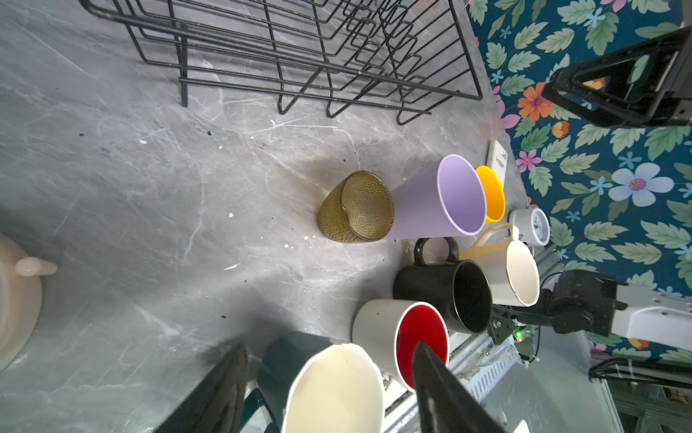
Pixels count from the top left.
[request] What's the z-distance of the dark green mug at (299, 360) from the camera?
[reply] Approx. 17.5 centimetres.
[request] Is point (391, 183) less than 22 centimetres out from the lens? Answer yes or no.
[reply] No.
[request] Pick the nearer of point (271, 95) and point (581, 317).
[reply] Point (271, 95).
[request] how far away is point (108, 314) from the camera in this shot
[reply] Approx. 20.1 centimetres.
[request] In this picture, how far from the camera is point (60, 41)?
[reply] Approx. 22.0 centimetres.
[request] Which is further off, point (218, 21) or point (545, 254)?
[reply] Point (545, 254).
